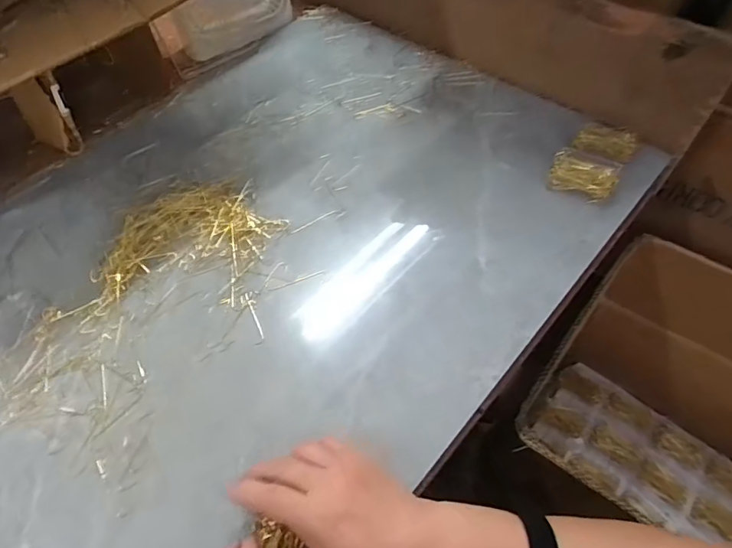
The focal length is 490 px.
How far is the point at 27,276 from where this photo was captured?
53.1 centimetres

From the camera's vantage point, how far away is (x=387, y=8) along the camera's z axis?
0.804 m

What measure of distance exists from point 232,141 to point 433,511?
0.505m

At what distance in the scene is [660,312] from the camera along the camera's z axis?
0.744 metres

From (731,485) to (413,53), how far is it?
0.855 m

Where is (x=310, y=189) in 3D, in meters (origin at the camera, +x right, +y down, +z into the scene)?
(-0.068, -0.104, 0.597)

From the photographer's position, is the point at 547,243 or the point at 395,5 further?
the point at 395,5

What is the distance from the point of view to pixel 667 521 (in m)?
0.763

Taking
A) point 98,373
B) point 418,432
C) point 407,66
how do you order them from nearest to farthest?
point 418,432 → point 98,373 → point 407,66

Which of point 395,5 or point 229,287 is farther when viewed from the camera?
point 395,5

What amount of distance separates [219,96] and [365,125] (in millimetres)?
219

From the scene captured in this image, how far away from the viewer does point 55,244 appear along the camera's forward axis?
0.556 metres

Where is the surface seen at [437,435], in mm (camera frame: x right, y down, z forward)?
(61, 139, 417)

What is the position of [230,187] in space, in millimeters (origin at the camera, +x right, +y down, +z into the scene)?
(-161, -104, 580)

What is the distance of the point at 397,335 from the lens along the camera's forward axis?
47.8 cm

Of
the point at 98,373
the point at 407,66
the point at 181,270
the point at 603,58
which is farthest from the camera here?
the point at 407,66

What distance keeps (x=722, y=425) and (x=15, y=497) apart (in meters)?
0.918

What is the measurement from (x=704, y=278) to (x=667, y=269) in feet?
0.158

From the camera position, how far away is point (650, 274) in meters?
0.698

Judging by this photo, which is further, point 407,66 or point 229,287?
point 407,66

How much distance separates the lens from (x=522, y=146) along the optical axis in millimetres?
618

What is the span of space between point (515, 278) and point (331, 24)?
0.555 metres

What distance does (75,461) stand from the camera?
1.378 feet
